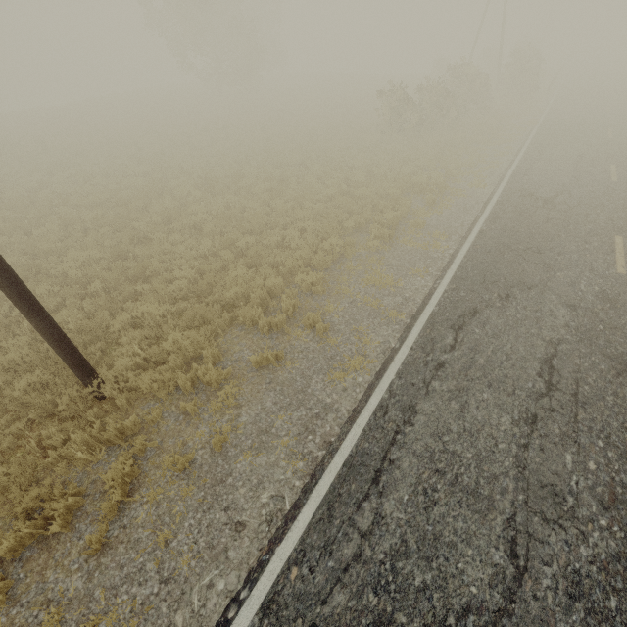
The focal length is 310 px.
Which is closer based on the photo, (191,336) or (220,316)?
(191,336)

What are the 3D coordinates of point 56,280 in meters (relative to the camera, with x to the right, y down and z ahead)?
(-7.61, -0.97, 9.28)

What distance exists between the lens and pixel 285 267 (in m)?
9.09

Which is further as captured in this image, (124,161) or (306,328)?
(124,161)

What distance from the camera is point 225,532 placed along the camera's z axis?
4.35 m

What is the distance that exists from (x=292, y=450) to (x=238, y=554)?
1513 mm

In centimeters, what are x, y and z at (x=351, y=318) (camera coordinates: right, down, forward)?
(90, 13, 748)

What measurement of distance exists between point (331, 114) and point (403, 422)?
82.4ft

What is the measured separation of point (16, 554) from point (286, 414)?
4.05m

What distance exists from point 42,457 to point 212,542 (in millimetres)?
3597

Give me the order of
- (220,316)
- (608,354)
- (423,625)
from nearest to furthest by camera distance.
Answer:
(423,625) < (608,354) < (220,316)

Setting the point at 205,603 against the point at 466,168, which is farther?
the point at 466,168

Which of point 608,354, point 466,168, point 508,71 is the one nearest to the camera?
point 608,354

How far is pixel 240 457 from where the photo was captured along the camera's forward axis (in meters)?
5.12

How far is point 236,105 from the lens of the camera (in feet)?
97.2

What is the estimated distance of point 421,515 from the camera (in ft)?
13.8

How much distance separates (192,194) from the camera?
12891mm

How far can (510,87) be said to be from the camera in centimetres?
2731

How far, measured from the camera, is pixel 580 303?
7.14 metres

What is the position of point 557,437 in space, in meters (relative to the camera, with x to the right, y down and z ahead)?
(3.79, 1.92, 4.86)

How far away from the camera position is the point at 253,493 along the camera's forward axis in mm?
4703
